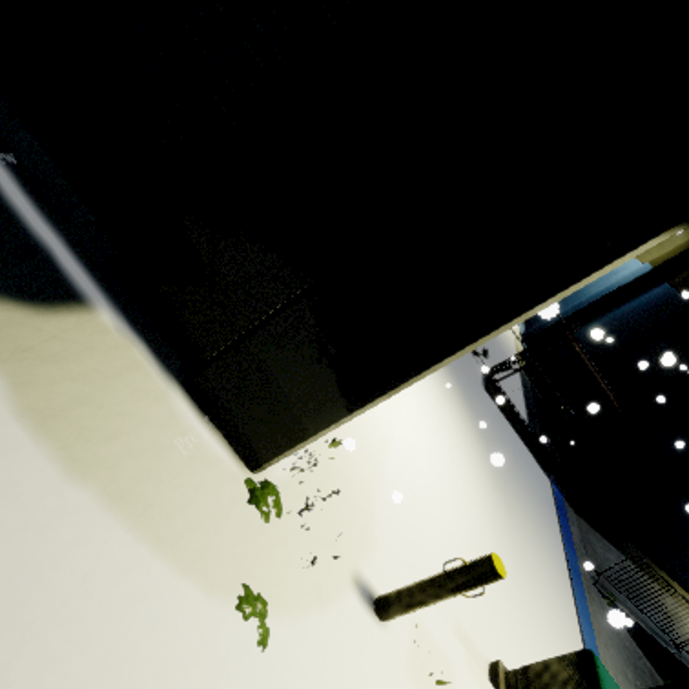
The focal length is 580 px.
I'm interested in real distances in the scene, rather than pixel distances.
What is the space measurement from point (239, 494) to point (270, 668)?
4.00 feet

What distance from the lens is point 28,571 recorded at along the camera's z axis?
2.70 metres

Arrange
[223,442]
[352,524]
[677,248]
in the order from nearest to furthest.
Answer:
[223,442] < [352,524] < [677,248]

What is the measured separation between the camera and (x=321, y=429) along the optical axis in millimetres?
4405

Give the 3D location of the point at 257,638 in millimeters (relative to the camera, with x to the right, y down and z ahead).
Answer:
(-583, 1933, 3708)

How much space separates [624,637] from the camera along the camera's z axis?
12.1 m

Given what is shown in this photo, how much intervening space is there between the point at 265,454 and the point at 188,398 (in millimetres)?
759

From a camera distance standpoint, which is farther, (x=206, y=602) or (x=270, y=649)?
(x=270, y=649)

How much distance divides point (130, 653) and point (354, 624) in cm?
225

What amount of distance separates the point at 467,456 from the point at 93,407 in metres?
7.74

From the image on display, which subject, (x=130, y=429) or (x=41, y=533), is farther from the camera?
(x=130, y=429)

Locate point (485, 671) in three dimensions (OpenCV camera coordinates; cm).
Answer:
(150, 361, 654)

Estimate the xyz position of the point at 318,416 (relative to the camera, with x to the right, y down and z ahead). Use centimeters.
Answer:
(-23, 55, 438)

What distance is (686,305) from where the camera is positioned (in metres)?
19.6

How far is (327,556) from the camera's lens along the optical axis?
4928 millimetres

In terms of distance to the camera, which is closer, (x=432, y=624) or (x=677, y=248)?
(x=432, y=624)

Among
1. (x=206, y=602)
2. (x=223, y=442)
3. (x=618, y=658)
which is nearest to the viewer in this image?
(x=206, y=602)

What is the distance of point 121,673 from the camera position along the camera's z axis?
2.83 meters

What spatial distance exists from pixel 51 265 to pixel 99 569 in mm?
2201

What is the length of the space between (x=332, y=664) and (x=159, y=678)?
1627 millimetres

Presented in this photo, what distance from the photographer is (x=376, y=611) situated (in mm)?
5067

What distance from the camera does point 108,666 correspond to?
9.15ft

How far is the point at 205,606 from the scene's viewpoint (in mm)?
3531
